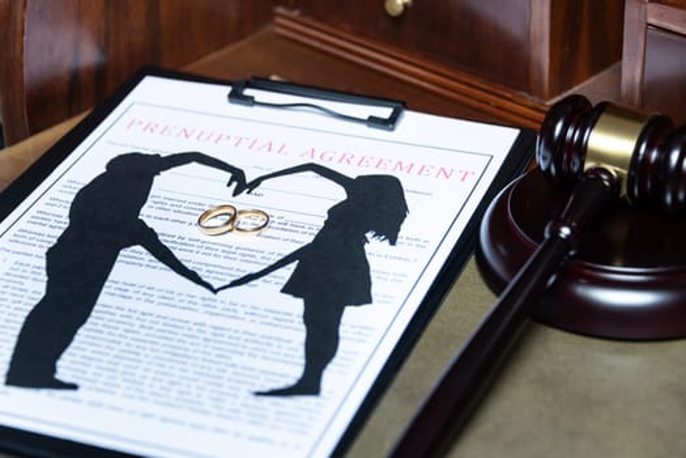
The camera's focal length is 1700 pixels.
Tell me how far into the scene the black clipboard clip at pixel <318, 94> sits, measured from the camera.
~38.1in
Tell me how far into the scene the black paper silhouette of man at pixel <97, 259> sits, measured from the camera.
~33.1in
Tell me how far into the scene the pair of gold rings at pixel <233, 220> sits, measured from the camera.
~34.1in
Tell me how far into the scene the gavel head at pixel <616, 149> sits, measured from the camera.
~31.6in
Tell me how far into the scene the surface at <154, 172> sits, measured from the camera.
~35.9in
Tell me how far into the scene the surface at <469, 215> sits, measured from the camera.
~34.0in
